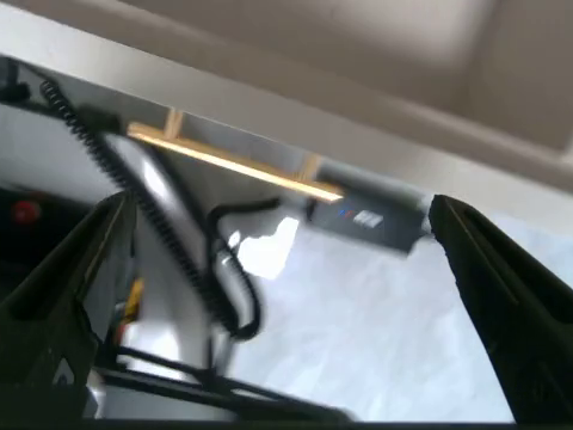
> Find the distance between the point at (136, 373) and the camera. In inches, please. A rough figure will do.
Somewhere near 12 in.
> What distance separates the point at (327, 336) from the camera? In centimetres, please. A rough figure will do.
83 cm or so.
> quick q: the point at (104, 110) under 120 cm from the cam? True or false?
True.
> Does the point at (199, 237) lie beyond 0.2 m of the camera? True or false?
True.
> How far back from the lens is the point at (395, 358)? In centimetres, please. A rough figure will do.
That's 87 cm.
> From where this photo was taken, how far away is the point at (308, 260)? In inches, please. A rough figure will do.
Close to 30 in.
